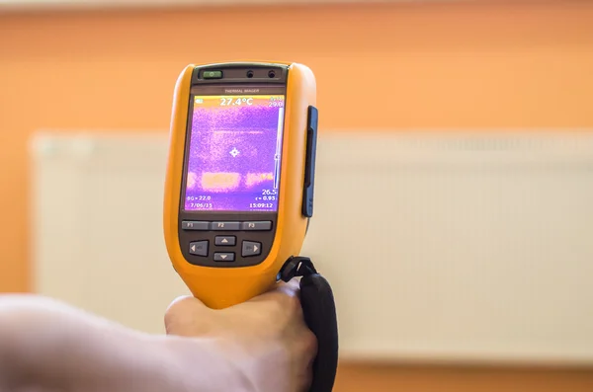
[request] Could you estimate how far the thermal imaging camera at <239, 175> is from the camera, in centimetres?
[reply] 61 cm
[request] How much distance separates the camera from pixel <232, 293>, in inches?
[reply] 23 in
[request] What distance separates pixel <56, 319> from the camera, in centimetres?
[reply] 39 cm
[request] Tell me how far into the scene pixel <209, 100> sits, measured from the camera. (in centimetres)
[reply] 62 cm
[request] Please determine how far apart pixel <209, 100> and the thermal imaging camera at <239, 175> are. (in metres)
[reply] 0.05 m
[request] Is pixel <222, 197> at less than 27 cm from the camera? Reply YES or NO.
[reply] NO
